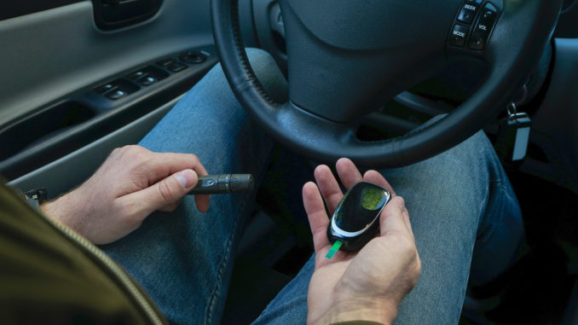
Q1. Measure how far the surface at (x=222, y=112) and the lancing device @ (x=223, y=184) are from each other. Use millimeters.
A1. Around 178 millimeters.

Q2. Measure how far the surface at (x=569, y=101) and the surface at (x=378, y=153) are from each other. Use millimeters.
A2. Around 328 millimeters.

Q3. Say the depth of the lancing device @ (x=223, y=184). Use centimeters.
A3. Around 68.7 centimeters.

